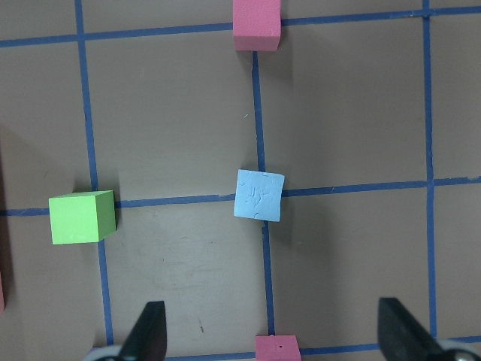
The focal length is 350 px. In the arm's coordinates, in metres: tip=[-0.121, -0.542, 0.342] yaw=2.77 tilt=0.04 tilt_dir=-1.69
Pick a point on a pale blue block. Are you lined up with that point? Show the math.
Pale blue block: pixel (259, 188)
Spot straight below the gripper: (254, 210)
Offset right in the picture ≈ 0.007 m
Offset up in the picture ≈ 0.029 m
Picture right, in the arm's axes = (cos(yaw), sin(yaw)) = (cos(2.77), sin(2.77)) = (-0.932, 0.363)
Picture up, in the arm's axes = (-sin(yaw), cos(yaw)) = (-0.363, -0.932)
Move = offset right · picture right + offset up · picture up = 0.007 · (-0.932, 0.363) + 0.029 · (-0.363, -0.932) = (-0.017, -0.024) m
Target = tip + move = (-0.121, -0.542) + (-0.017, -0.024) = (-0.138, -0.566) m
Distance to move = √((-0.017)² + (-0.024)²) = 0.029 m
Lined up (within 0.02 m)? 0.029 ≥ 0.02, so no
